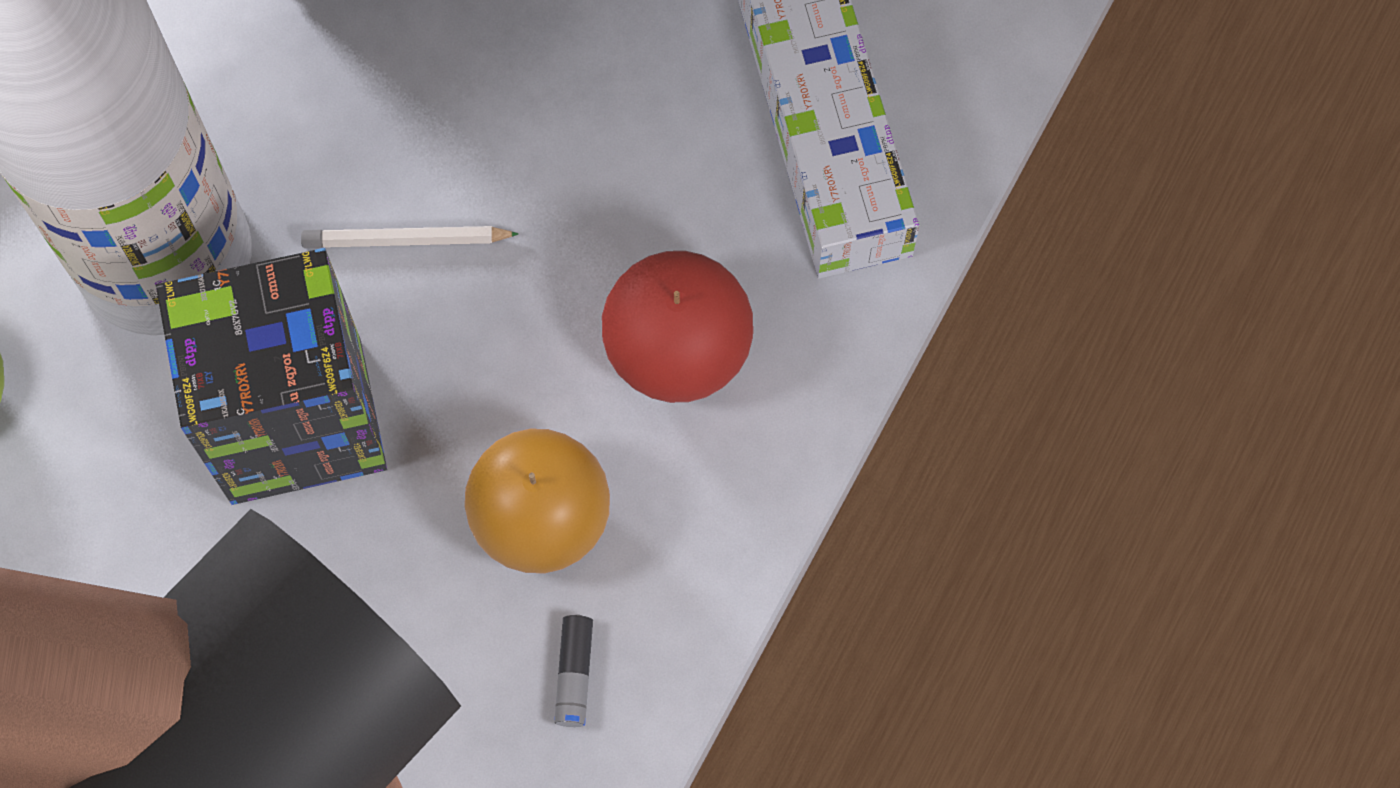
I want to know how far the pencil located at (403, 236) is from the camera. Answer in inches.
46.5
Let me know the depth of the box located at (271, 376). Answer in inches.
40.9
Between the battery located at (573, 671) and the spot at (1338, 690), which is at greater depth?
spot at (1338, 690)
